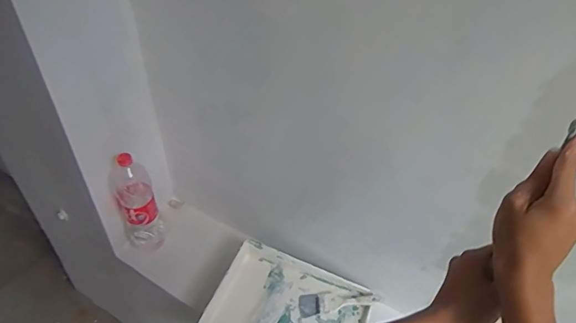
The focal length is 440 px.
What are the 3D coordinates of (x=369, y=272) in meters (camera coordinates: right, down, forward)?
(0.172, 0.237, 0.924)

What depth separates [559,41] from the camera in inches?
21.67

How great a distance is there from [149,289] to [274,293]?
69.8 centimetres

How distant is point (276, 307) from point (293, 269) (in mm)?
109

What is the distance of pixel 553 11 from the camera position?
0.549m

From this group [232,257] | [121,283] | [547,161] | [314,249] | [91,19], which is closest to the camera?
[547,161]

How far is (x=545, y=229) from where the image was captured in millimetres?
386

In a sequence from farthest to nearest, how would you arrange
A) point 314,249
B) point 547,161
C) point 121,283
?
1. point 121,283
2. point 314,249
3. point 547,161

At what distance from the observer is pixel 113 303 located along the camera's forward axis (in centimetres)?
158.7

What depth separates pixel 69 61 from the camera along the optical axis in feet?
2.852

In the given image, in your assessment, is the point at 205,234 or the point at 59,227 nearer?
the point at 205,234

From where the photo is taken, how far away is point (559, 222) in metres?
0.382

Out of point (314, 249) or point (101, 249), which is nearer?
point (314, 249)

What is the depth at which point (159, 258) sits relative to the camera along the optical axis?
1160mm

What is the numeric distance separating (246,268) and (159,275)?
23.5cm

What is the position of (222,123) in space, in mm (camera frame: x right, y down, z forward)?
(-165, -97, 1100)

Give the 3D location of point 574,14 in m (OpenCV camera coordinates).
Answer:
(0.349, -0.180, 0.529)

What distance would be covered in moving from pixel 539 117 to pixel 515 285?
290 millimetres

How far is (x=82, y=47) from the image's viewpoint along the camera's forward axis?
0.870 metres

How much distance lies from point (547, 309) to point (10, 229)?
1942 millimetres

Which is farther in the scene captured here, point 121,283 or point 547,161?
point 121,283

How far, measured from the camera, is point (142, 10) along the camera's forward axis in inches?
34.80

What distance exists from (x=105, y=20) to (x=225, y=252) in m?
0.594
